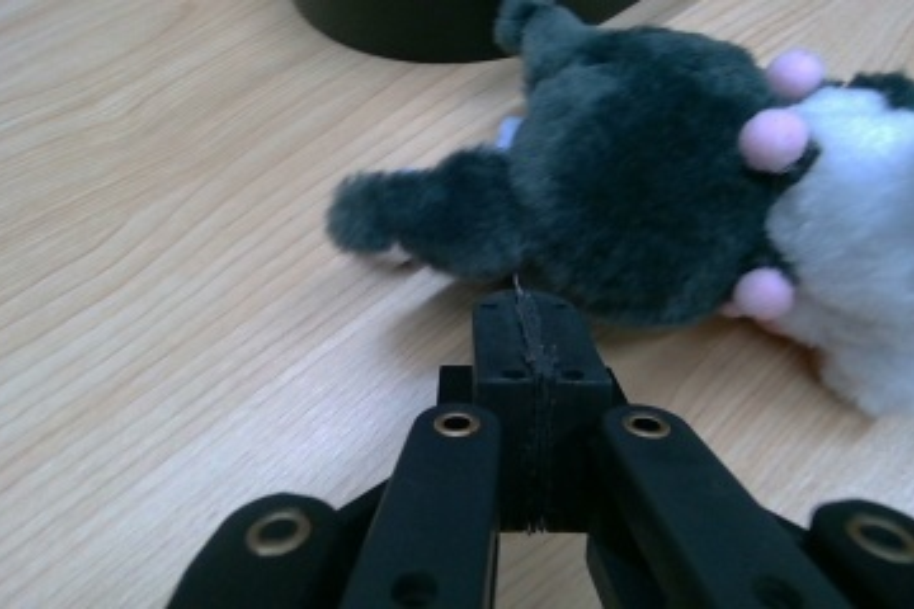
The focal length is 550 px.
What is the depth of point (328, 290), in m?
0.136
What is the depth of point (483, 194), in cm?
10.5
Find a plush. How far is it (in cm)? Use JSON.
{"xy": [704, 183], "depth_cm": 9.1}
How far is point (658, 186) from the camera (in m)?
0.092
